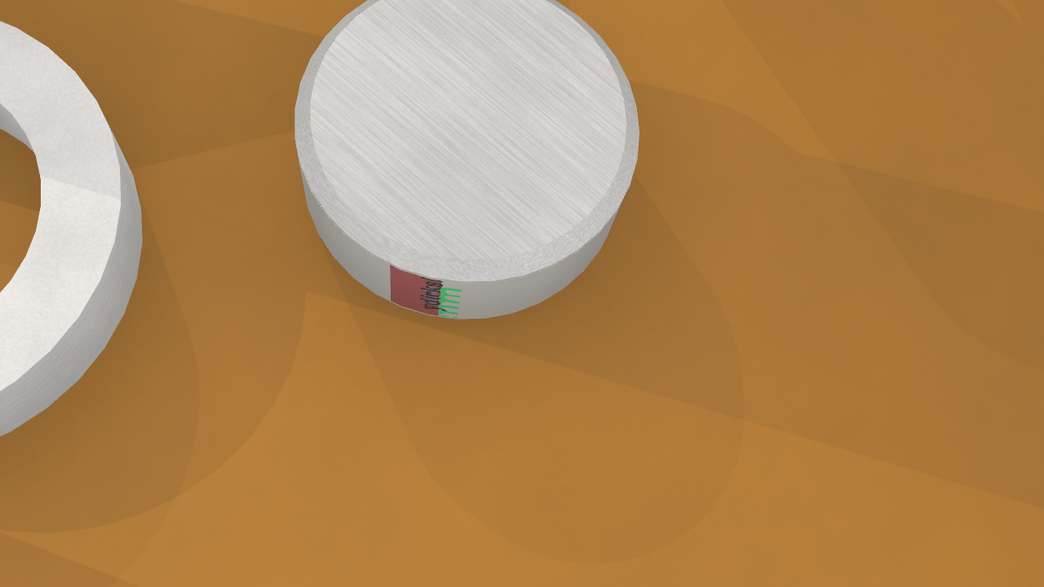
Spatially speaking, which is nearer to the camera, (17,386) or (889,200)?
(17,386)

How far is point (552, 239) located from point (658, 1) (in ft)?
0.347

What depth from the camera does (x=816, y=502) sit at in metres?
0.285

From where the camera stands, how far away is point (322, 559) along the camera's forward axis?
268 mm

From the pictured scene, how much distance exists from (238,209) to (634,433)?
0.389 feet

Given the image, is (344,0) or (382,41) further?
(344,0)

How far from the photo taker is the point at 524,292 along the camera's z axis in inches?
10.92

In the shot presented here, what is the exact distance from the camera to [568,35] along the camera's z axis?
0.935ft

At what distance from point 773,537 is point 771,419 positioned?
0.030m

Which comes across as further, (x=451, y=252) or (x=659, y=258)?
(x=659, y=258)

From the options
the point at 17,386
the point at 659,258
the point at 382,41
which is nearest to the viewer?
the point at 17,386

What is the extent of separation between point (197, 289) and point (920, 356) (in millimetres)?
191

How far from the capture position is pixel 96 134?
274 millimetres

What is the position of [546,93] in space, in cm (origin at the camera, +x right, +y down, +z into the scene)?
(0.6, -4.9, 27.8)

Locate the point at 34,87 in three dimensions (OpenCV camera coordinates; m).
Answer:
(-0.120, -0.051, 0.277)

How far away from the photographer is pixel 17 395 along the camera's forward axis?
25.8 centimetres

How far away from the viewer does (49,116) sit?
0.902ft

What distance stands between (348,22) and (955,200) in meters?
0.175

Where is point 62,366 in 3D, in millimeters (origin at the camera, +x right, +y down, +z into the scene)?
(-108, 17, 265)

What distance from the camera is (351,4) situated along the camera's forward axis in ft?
1.058

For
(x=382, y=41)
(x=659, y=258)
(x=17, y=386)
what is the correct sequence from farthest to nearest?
(x=659, y=258)
(x=382, y=41)
(x=17, y=386)

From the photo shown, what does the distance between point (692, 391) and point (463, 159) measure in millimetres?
85

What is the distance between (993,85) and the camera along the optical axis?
335mm
